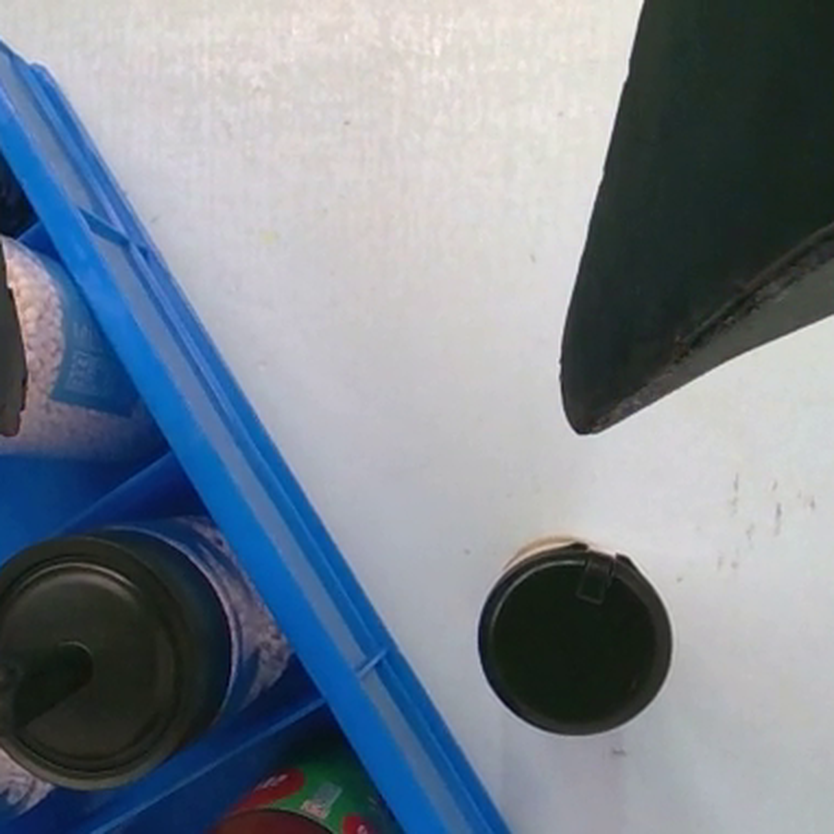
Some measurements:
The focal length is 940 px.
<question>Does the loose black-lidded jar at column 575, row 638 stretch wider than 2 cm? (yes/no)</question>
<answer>yes</answer>
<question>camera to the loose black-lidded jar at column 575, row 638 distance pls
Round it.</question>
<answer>20 cm</answer>
